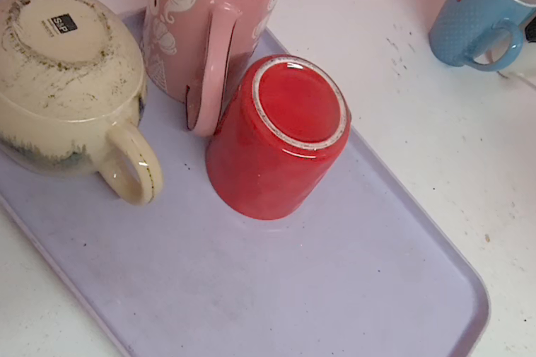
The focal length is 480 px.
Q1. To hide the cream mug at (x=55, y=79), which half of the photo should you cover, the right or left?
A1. Left.

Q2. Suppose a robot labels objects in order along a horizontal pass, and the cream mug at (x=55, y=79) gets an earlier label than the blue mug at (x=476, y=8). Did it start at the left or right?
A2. Left.

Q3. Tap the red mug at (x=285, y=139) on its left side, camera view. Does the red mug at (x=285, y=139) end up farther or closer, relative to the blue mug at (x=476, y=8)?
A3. Closer.

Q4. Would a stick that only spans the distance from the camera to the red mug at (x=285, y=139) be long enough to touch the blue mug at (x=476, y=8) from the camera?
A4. No.

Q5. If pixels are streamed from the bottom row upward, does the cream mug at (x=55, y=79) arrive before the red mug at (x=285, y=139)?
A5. No.

